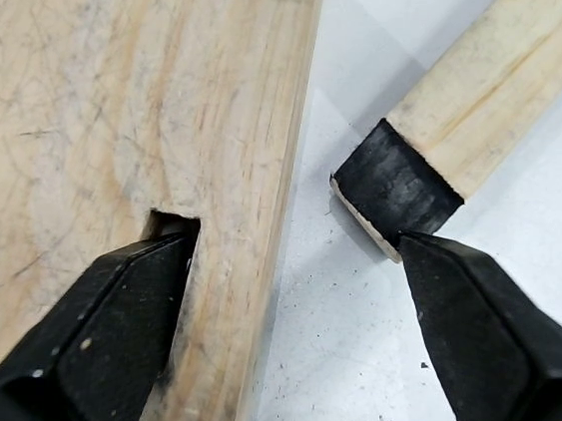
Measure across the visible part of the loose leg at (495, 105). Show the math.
True size ≈ 3.5 cm
Edges: (443, 56), (525, 133)
Size in the image = √((525 − 443)² + (133 − 56)²) = 112 px
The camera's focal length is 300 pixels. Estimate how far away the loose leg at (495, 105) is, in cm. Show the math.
Depth = focal length × true size ÷ size in the image = 300 × 3.5 ÷ 112 = 9.4 cm
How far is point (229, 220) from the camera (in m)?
0.09
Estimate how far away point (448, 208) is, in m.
0.09
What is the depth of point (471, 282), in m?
0.06
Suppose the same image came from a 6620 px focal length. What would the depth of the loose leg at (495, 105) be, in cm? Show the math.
Depth = focal length × true size ÷ size in the image = 6620 × 3.5 ÷ 112 = 206.9 cm
